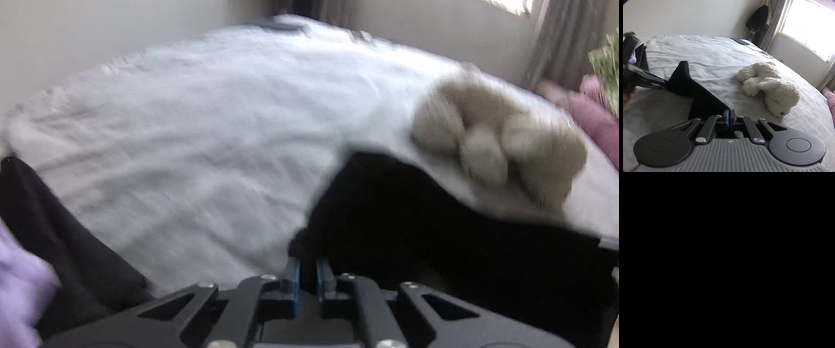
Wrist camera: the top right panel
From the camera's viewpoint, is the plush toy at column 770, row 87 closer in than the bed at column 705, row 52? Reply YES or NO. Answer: YES
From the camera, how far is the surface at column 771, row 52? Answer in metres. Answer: Estimated at 2.132 m.
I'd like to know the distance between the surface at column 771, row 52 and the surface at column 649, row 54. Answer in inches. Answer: It comes to 93.5 in.
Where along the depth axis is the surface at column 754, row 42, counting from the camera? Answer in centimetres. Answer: It's 221.9 cm away.
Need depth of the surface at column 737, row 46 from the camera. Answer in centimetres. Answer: The camera is 96.9 cm from the surface at column 737, row 46.
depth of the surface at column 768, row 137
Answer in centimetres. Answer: Roughly 6.4 cm.
